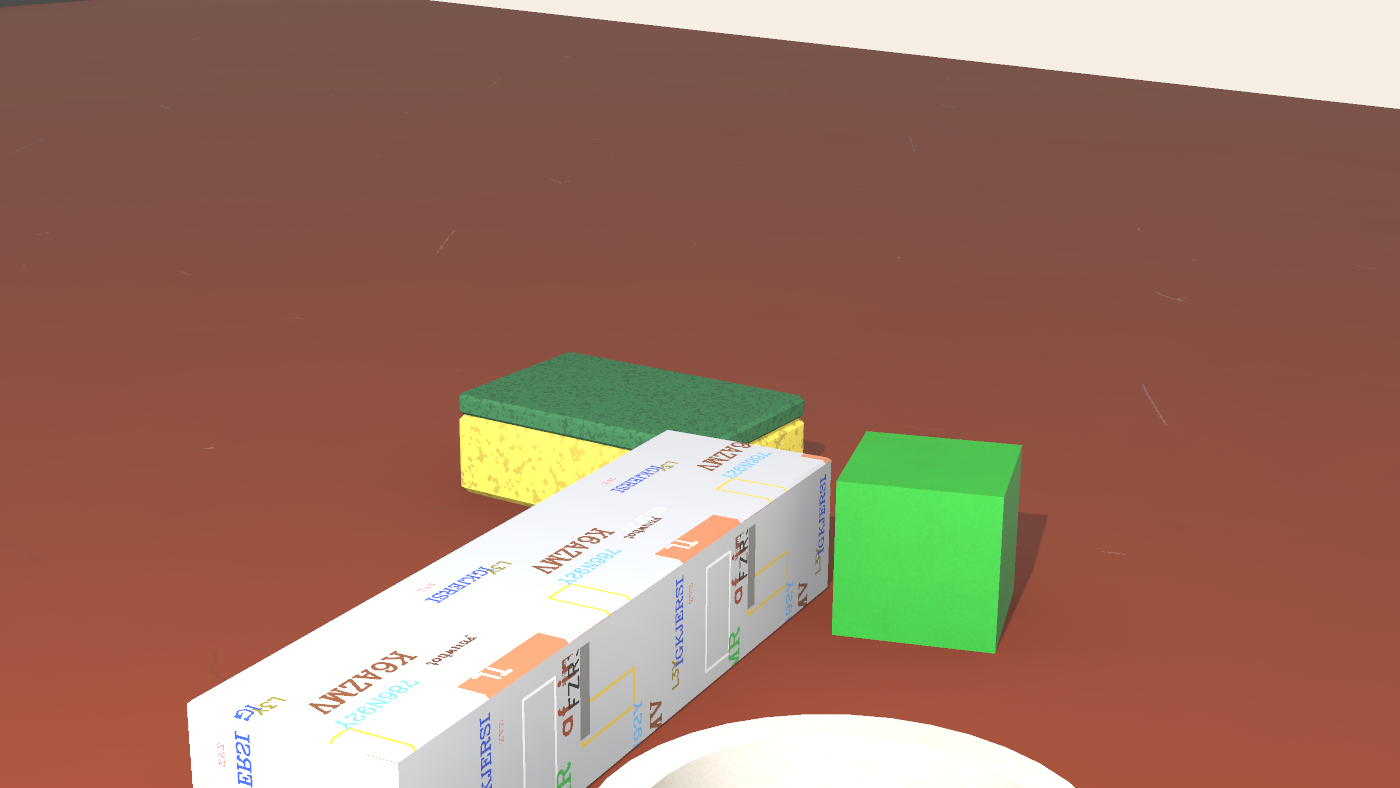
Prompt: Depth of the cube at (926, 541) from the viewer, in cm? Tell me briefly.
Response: Looks like 46.6cm.

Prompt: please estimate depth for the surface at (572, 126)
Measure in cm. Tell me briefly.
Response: 120.5cm, roughly.

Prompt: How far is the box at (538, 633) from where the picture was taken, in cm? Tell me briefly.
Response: About 39.0cm from the camera.

